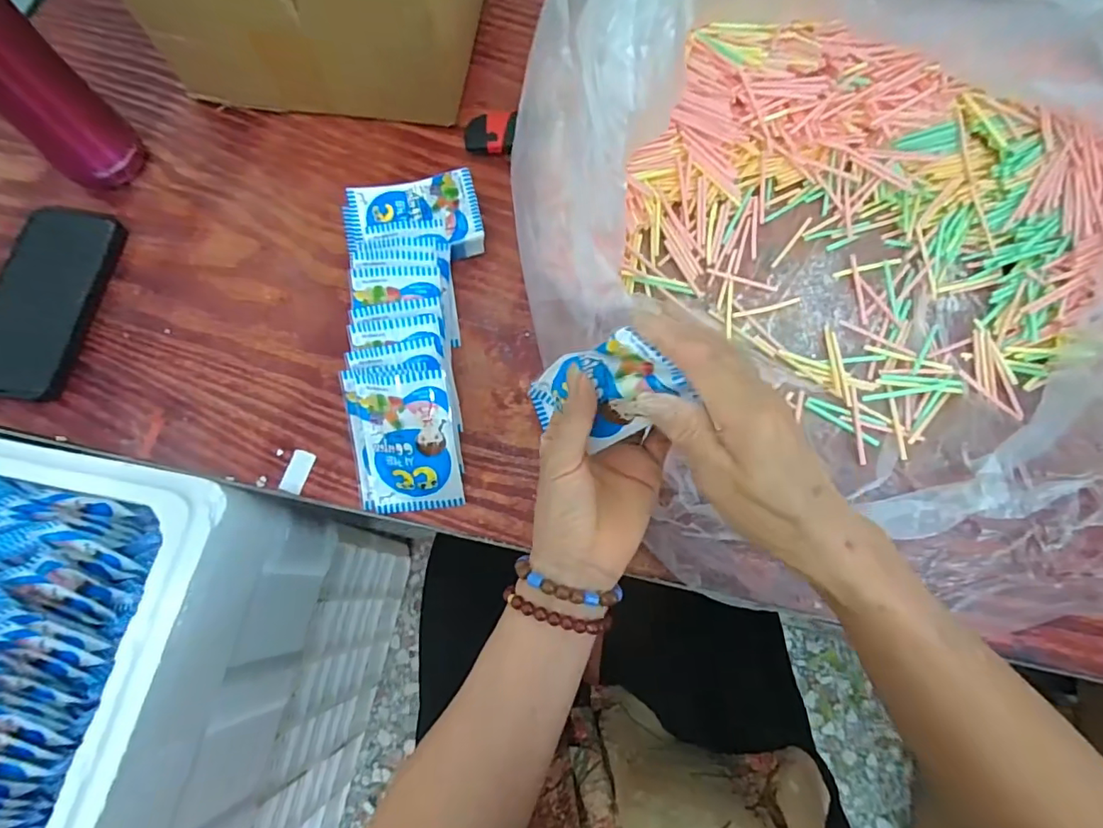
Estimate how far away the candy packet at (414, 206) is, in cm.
45.6
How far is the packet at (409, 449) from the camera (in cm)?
38.5
